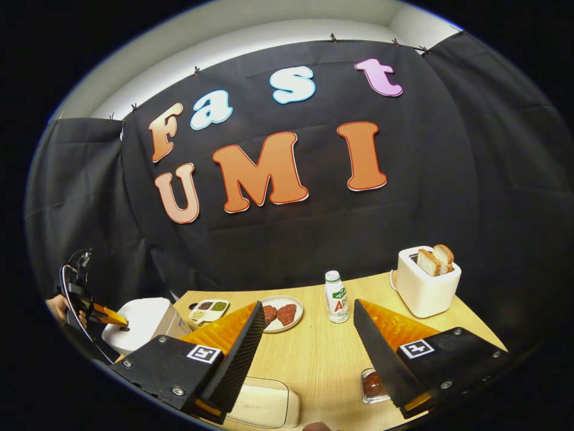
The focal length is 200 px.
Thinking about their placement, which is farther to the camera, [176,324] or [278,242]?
[278,242]

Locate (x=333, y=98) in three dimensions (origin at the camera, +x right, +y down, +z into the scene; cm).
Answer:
(18.3, -55.9, 64.9)

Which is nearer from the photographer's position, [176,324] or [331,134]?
[176,324]

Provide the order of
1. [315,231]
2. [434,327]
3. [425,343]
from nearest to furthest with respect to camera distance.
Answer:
[425,343], [434,327], [315,231]

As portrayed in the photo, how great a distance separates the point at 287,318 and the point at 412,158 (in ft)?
2.733

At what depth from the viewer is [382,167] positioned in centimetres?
68.4

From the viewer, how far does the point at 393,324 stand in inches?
3.48

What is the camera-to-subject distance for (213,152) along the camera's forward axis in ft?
2.509

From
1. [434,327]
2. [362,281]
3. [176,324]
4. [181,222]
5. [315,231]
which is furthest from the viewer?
[181,222]

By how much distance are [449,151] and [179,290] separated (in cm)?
176.7

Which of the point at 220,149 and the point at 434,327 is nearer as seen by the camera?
the point at 434,327

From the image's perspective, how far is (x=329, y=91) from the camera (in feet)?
2.111

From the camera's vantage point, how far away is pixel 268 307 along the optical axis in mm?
612

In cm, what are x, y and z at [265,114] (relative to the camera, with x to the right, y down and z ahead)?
(-10.0, -47.6, 70.0)

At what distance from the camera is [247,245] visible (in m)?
0.850

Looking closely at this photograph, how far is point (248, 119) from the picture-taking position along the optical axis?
2.342 feet

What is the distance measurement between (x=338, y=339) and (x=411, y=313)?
229 mm

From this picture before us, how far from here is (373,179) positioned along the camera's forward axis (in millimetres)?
701

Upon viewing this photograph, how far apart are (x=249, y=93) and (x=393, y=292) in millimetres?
1081

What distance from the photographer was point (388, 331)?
8.1cm

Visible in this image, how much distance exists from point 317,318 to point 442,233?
2.246ft

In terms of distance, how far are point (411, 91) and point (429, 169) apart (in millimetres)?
443

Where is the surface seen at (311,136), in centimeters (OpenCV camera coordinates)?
(9.2, -35.3, 69.9)
